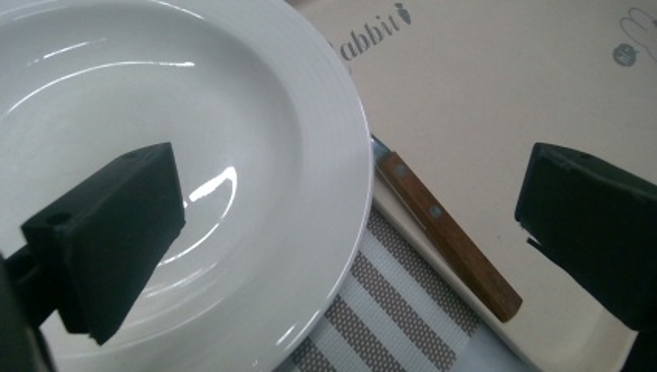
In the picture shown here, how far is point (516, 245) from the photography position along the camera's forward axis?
0.184 meters

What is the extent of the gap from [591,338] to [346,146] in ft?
0.525

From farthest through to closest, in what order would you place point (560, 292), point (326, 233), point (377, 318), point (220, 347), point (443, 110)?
point (443, 110) > point (560, 292) > point (377, 318) > point (326, 233) > point (220, 347)

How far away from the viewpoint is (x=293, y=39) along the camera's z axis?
16.9 cm

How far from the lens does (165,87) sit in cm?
17.1

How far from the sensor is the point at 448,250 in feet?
0.540

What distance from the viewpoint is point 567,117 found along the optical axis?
0.229 meters

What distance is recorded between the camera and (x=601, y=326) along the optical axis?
174 mm

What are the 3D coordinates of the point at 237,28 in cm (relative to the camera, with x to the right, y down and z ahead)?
(-4.6, -8.0, 17.0)

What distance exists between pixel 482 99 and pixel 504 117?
18 mm

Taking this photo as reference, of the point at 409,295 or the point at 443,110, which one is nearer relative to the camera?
the point at 409,295

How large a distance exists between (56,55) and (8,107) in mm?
32

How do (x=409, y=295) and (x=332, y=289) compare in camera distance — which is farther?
(x=409, y=295)

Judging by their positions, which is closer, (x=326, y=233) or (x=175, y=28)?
(x=326, y=233)

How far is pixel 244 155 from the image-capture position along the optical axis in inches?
6.52

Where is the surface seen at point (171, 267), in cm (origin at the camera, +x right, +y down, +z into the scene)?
(-6.6, 3.4, 14.1)

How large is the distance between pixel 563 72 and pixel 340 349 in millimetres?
249

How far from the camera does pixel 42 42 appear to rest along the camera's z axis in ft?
0.505

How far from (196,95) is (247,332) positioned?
120mm

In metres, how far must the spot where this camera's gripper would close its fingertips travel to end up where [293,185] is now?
0.046

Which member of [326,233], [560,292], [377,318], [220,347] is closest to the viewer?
[220,347]

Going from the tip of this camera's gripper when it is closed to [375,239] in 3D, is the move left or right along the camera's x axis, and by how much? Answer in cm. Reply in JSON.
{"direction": "right", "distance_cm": 1.9}

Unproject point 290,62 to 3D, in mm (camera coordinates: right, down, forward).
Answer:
(-19, -61, 166)

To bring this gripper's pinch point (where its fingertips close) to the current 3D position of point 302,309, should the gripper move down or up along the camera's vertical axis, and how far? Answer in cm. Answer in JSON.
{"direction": "down", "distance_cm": 4.9}

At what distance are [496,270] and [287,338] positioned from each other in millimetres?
108

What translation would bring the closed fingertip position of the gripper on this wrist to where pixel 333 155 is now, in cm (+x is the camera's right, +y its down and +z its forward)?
(-0.2, -0.9, 4.2)

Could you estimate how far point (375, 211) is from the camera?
0.176 m
